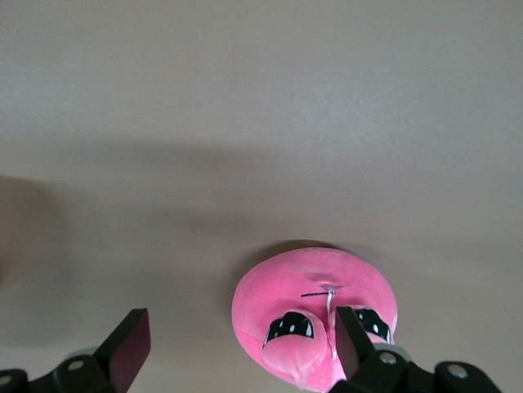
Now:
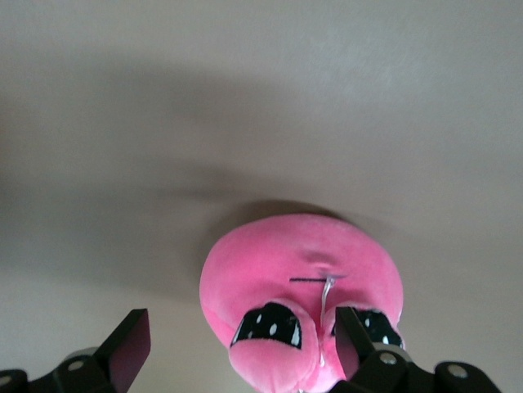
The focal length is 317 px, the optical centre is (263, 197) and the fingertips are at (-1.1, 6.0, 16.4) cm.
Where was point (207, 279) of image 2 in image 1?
[237, 307]
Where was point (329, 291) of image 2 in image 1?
[331, 300]
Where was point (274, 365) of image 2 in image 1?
[295, 350]
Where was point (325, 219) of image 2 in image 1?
[323, 249]
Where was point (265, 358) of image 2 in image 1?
[289, 346]
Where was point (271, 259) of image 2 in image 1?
[285, 282]
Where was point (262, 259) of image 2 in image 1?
[278, 283]
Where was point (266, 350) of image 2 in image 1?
[289, 341]
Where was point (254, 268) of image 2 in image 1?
[273, 291]
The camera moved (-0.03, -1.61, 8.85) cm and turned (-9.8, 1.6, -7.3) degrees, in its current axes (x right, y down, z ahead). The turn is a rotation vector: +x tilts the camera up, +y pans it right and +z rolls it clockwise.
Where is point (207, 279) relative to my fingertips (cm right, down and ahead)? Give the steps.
In image 1: (237, 307)
Lens distortion: small
Corrected for the turn = (237, 307) rotated by (9.8, -1.6, 7.3) degrees = (219, 245)
Disparity in y = 245 − 279 = -34 px
Pixels from centre = 245 − 197 = 48 px
Depth = (focal length × move down − pixels from centre × move ahead) / disparity = (317 × (-1.61) − 48 × 8.85) / (-34) = (-510.37 − 424.8) / (-34) = -935.17 / (-34) = 27.5 cm
Right of the camera = (x − centre x) × depth / focal length = (207 − 263) × 27.5 / 317 = -4.9 cm
Down from the camera = (y − centre y) × depth / focal length = (279 − 197) × 27.5 / 317 = 7.1 cm
From the fingertips = (right, down, depth) − fingertips = (-4.9, 7.1, 27.5) − (-1.1, 6.0, 16.4) = (-3.8, 1.1, 11.1) cm
Between the fingers? no
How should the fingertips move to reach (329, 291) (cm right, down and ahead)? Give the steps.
In image 1: (331, 300)
Lens distortion: small
Corrected for the turn = (331, 300) rotated by (9.8, -1.6, 7.3) degrees = (310, 249)
Disparity in y = 249 − 291 = -42 px
Pixels from centre = 249 − 197 = 52 px
Depth = (focal length × move down − pixels from centre × move ahead) / disparity = (317 × (-1.61) − 52 × 8.85) / (-42) = (-510.37 − 460.2) / (-42) = -970.57 / (-42) = 23.1 cm
Right of the camera = (x − centre x) × depth / focal length = (329 − 263) × 23.1 / 317 = 4.8 cm
Down from the camera = (y − centre y) × depth / focal length = (291 − 197) × 23.1 / 317 = 6.8 cm
From the fingertips = (right, down, depth) − fingertips = (4.8, 6.8, 23.1) − (-1.1, 6.0, 16.4) = (5.9, 0.8, 6.7) cm
Between the fingers? no
